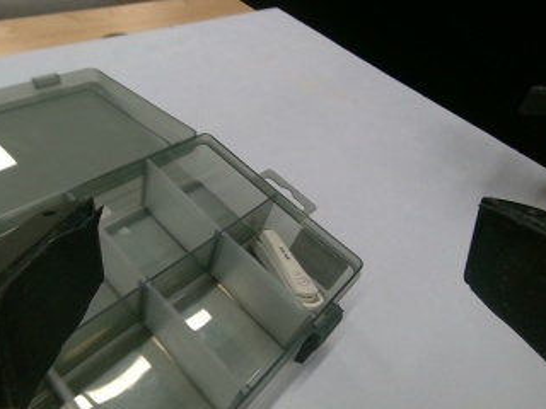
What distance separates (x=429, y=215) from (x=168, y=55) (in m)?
0.293

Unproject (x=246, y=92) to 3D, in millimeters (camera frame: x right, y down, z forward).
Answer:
(-27, -111, 367)

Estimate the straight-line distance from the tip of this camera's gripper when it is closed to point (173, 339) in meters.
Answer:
0.092

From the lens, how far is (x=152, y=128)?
0.906 ft

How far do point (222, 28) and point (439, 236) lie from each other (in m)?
0.341

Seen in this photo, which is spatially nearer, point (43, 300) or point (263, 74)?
point (43, 300)

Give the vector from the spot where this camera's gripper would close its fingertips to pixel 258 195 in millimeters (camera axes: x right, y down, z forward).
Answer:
(-10, -13, 116)

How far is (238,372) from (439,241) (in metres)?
0.196

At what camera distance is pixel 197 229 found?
206 mm

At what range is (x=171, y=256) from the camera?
0.724 ft

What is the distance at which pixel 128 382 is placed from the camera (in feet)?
0.551

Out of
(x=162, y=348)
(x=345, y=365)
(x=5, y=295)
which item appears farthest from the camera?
(x=345, y=365)

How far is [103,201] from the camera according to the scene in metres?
0.232

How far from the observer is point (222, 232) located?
0.629ft

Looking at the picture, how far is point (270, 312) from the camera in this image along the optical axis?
0.195m

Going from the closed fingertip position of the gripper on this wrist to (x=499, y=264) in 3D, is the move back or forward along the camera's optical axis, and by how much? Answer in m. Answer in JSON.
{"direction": "back", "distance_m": 0.029}

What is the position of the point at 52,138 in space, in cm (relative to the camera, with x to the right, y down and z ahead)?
(-15.5, -4.6, 24.7)

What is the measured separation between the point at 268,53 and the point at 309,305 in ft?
1.110

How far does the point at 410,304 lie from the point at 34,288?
237mm

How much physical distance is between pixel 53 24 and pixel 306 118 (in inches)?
11.65

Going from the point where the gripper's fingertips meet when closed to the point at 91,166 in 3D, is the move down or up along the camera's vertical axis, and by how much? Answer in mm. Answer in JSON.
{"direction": "up", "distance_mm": 34}

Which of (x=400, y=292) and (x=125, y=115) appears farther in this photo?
(x=125, y=115)

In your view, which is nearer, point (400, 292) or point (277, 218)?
point (277, 218)

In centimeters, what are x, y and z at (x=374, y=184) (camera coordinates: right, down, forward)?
(8.7, -1.7, 32.8)

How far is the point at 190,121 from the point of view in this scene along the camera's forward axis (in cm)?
31.1

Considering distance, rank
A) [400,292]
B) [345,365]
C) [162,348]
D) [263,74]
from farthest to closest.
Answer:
[263,74] > [400,292] > [345,365] > [162,348]

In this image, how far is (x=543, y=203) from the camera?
383mm
